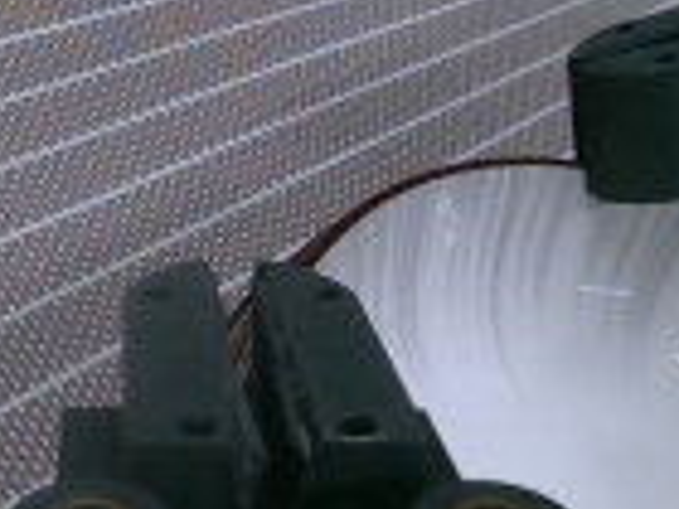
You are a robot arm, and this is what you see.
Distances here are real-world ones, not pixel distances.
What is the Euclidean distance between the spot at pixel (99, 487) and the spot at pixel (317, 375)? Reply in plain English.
Taking depth into account, the spot at pixel (99, 487) and the spot at pixel (317, 375) are 2.1 cm apart.

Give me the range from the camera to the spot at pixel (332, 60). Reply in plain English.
The z-distance from the camera to the spot at pixel (332, 60) is 25.1 cm.

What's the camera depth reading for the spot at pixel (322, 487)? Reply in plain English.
The distance from the camera to the spot at pixel (322, 487) is 7.7 cm.

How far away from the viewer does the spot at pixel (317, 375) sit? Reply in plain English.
The depth of the spot at pixel (317, 375) is 8.6 cm.

